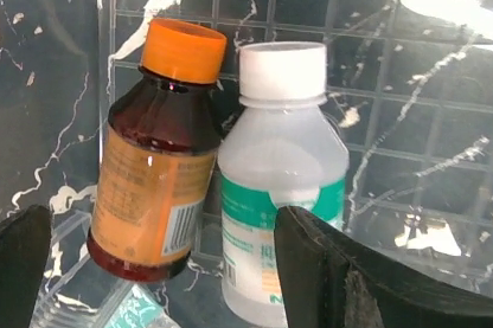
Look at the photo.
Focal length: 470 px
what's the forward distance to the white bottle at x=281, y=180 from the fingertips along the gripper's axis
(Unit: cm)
1.2 centimetres
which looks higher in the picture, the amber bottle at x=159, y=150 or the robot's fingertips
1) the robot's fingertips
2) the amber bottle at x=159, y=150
2)
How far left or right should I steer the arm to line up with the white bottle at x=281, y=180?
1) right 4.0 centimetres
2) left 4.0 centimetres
1)
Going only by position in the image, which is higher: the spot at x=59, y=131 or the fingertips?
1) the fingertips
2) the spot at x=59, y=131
2)
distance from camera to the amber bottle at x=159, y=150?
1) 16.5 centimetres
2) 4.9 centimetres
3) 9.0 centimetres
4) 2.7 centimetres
1)
